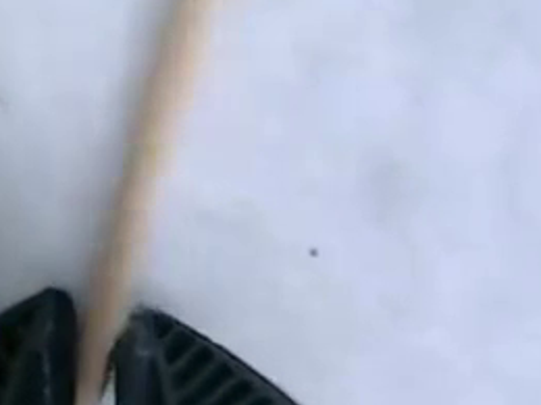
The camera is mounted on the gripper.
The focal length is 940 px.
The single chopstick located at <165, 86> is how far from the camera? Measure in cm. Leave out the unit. 12.4
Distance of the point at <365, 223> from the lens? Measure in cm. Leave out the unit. 13.4
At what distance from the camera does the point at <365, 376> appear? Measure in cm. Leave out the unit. 14.6
